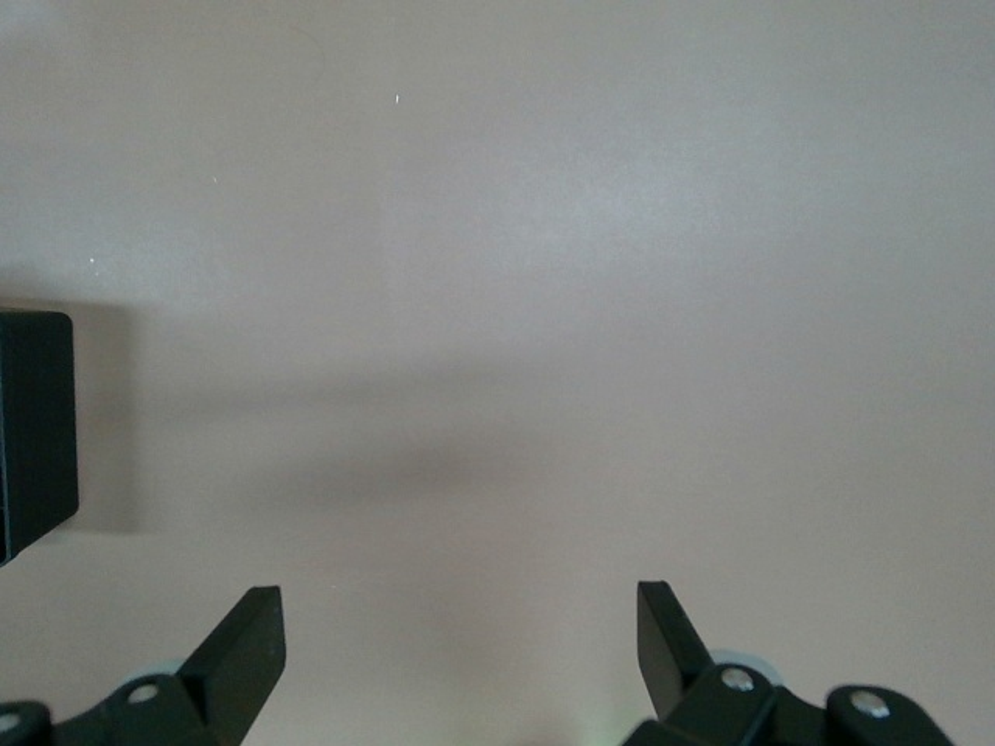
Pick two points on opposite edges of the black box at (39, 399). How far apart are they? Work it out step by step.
Real size ≈ 22.2 cm
Edges: (39, 311), (39, 536)
Size in pixels = 536 − 311 = 225 px
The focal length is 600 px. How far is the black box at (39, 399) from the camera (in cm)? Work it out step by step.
Distance from the camera = focal length × real size ÷ size in pixels = 600 × 22.2 ÷ 225 = 59.2 cm
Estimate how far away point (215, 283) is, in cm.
61.6
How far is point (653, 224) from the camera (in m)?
0.59
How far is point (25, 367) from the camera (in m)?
0.55
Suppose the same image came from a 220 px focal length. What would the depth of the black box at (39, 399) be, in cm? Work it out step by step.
Distance from the camera = focal length × real size ÷ size in pixels = 220 × 22.2 ÷ 225 = 21.7 cm
